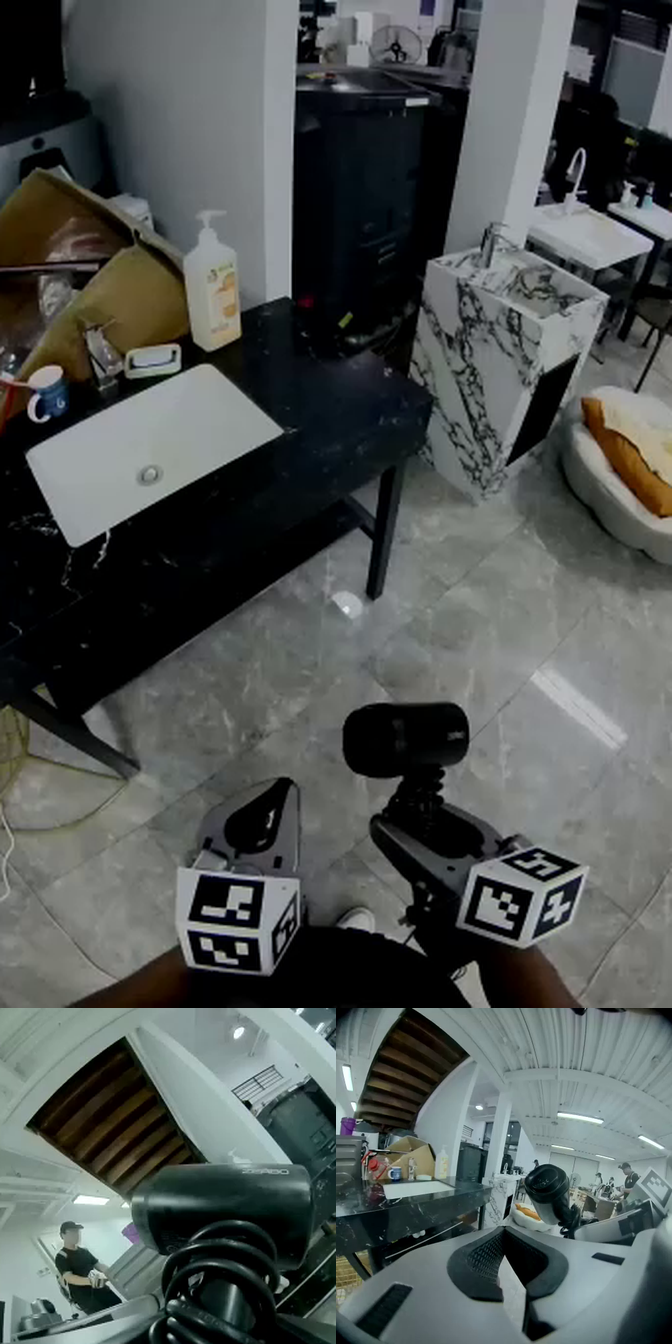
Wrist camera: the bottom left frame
1. From this vantage point, how far off is the black hair dryer at pixel (224, 1205)? Tell me briefly.
It's roughly 0.11 m from the lens.
2. Is the surface at (293, 1176) farther from the camera than the surface at (119, 1153), or is it the other way around? Tell me briefly.
The surface at (119, 1153) is further.
3. Tell me how far into the scene the surface at (290, 1190) sits, measured from the camera. Tell me briefly.
Its depth is about 0.09 m.
4. please estimate depth for the surface at (213, 1082)
Tell me briefly.
I'd say 1.40 m.
5. From where this photo was taken, how far away is the surface at (245, 1213)? Tell me briefly.
The surface at (245, 1213) sits about 0.10 m away.
6. In this picture, how far from the camera is the surface at (214, 1279)? Tell me briefly.
Looks like 0.08 m.
7. What's the depth to the surface at (57, 1244)? Tell me briefly.
Estimated at 2.73 m.
